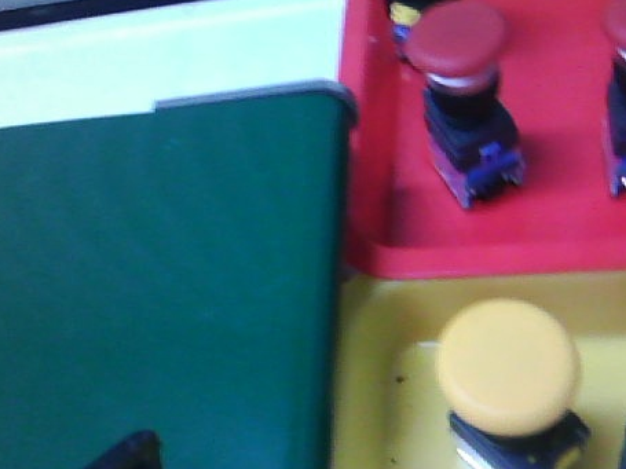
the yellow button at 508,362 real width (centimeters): 3.7
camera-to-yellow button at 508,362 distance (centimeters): 17.8
